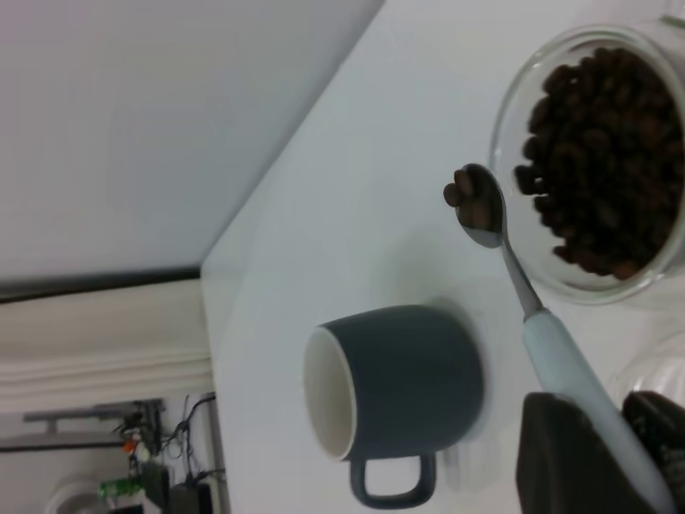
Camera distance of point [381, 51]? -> Roughly 45.5 cm
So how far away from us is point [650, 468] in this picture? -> Roughly 11.2 cm
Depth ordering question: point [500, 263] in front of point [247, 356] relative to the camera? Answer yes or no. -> Yes
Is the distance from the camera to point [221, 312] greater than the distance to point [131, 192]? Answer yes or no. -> Yes
